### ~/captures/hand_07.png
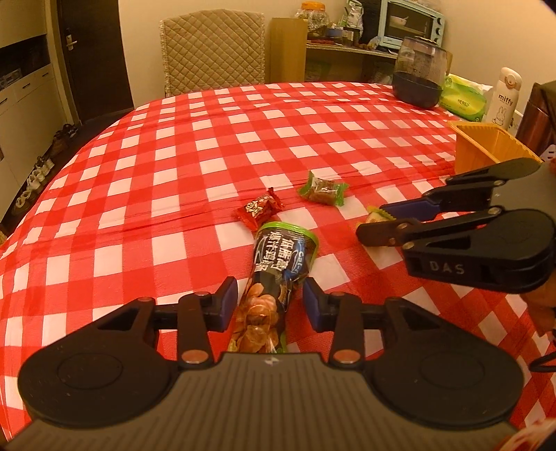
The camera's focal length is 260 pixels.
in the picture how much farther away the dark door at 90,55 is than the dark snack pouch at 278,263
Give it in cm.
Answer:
It's 162.9 cm deeper.
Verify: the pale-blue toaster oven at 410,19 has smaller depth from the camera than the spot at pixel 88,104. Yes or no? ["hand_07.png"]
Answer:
Yes
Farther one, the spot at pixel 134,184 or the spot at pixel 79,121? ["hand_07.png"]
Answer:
That would be the spot at pixel 79,121.
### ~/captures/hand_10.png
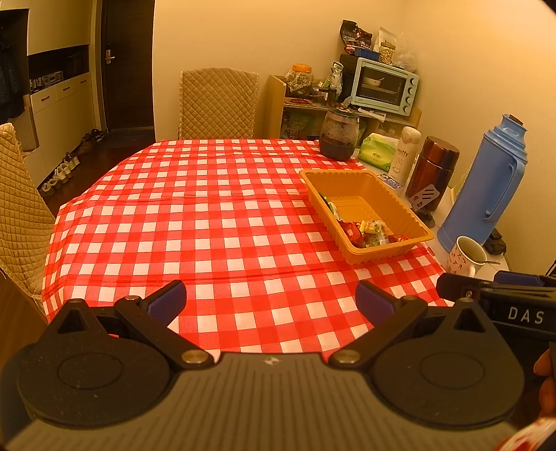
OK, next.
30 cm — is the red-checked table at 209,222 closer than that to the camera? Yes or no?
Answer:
No
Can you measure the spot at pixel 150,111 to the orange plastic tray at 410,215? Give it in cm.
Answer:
Roughly 312.8 cm.
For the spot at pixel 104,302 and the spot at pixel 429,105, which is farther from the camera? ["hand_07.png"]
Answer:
The spot at pixel 429,105, I'd say.
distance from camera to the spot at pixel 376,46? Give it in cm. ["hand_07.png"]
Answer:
The spot at pixel 376,46 sits about 93.5 cm away.
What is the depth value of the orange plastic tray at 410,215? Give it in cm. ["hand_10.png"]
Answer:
The orange plastic tray at 410,215 sits about 50.2 cm away.
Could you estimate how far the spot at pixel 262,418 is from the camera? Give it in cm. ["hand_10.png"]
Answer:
The spot at pixel 262,418 sits about 4.0 cm away.
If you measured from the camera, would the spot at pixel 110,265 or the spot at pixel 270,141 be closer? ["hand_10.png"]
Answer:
The spot at pixel 110,265 sits closer.
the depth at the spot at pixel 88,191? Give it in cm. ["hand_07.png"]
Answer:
24.6 cm, roughly.
